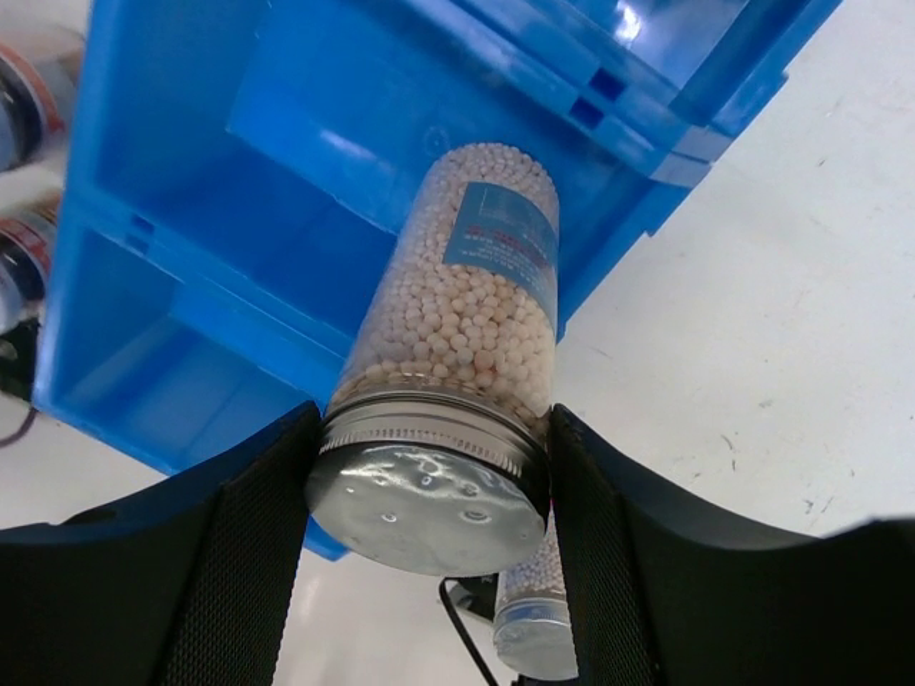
Question: the pale bead-filled bottle at (x=431, y=479), width
Answer: 5.3 cm

Question: So how far away from us is the pale bead-filled bottle at (x=431, y=479) in this picture?
Answer: 11.7 cm

